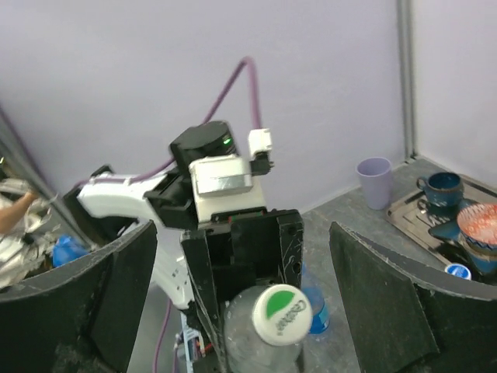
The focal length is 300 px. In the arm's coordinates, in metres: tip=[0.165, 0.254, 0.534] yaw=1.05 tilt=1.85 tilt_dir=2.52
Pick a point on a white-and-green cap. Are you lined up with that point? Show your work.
White-and-green cap: pixel (282, 314)
Where the gripper would land if lowered vertically: (273, 295)
Error right in the image ≈ 0.003 m
Error up in the image ≈ -0.009 m
Image right, in the arm's axes = (cos(yaw), sin(yaw)) = (cos(1.05), sin(1.05)) = (0.498, 0.867)
Image up, in the arm's axes = (-sin(yaw), cos(yaw)) = (-0.867, 0.498)
Move = error right × image right + error up × image up = 0.003 × (0.498, 0.867) + (-0.009) × (-0.867, 0.498) = (0.009, -0.002) m
Target = tip + move = (0.165, 0.254) + (0.009, -0.002) = (0.174, 0.252) m
Length of the move = √(0.009² + (-0.002)²) = 0.009 m
Lined up (within 0.02 m)? 0.009 < 0.02, so yes
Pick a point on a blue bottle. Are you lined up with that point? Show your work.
Blue bottle: pixel (311, 289)
Where the gripper would land if lowered vertically: (273, 295)
Error right in the image ≈ 0.002 m
Error up in the image ≈ 0.242 m
Image right, in the arm's axes = (cos(yaw), sin(yaw)) = (cos(1.05), sin(1.05)) = (0.498, 0.867)
Image up, in the arm's axes = (-sin(yaw), cos(yaw)) = (-0.867, 0.498)
Move = error right × image right + error up × image up = 0.002 × (0.498, 0.867) + 0.242 × (-0.867, 0.498) = (-0.209, 0.122) m
Target = tip + move = (0.165, 0.254) + (-0.209, 0.122) = (-0.044, 0.376) m
Length of the move = √((-0.209)² + 0.122²) = 0.242 m
Lined up (within 0.02 m)? 0.242 ≥ 0.02, so no
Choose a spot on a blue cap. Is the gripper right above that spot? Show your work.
Blue cap: pixel (458, 268)
Where the gripper would land if lowered vertically: (273, 295)
Error right in the image ≈ 0.209 m
Error up in the image ≈ 0.172 m
Image right, in the arm's axes = (cos(yaw), sin(yaw)) = (cos(1.05), sin(1.05)) = (0.498, 0.867)
Image up, in the arm's axes = (-sin(yaw), cos(yaw)) = (-0.867, 0.498)
Move = error right × image right + error up × image up = 0.209 × (0.498, 0.867) + 0.172 × (-0.867, 0.498) = (-0.045, 0.267) m
Target = tip + move = (0.165, 0.254) + (-0.045, 0.267) = (0.120, 0.521) m
Length of the move = √((-0.045)² + 0.267²) = 0.271 m
Lined up (within 0.02 m)? 0.271 ≥ 0.02, so no
